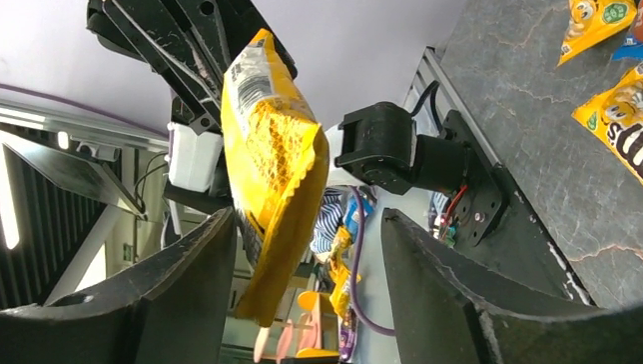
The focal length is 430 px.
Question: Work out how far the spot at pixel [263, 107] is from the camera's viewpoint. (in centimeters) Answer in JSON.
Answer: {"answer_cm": 13.3}

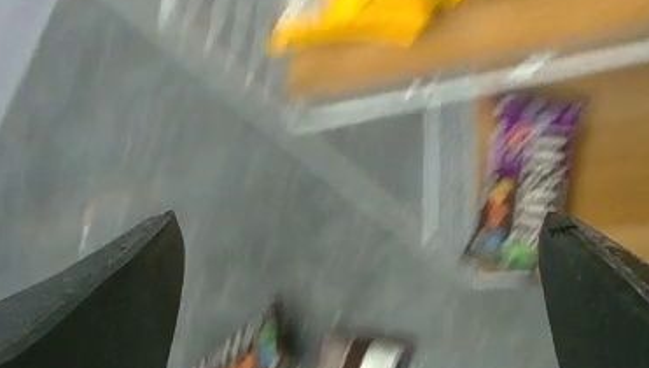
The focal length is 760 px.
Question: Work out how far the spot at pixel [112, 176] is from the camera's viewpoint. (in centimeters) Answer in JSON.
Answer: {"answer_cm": 70.6}

